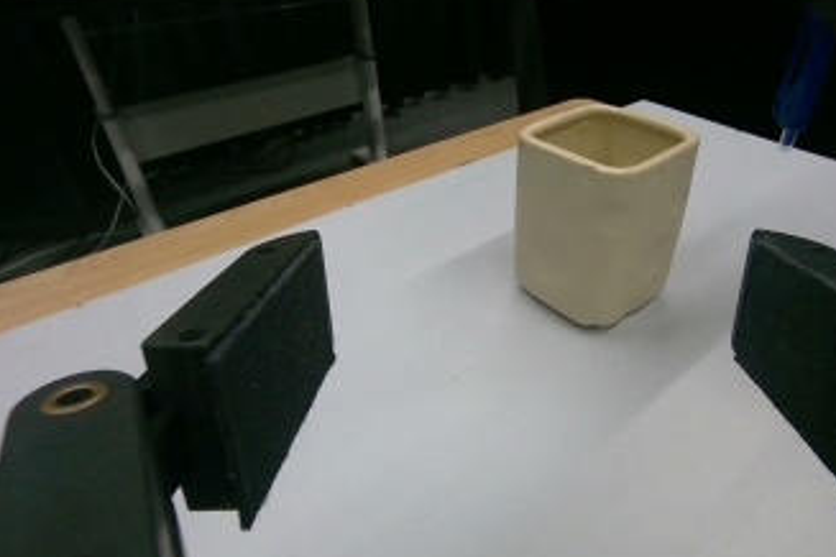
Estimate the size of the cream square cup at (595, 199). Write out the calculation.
Physical size ≈ 13.2 cm
Endpoints: (566, 316), (618, 107)
Size in the image = sqrt((618 - 566)^2 + (316 - 107)^2) = 215 px
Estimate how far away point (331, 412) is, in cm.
29.3
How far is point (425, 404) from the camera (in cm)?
29.6
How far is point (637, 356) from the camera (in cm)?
32.3
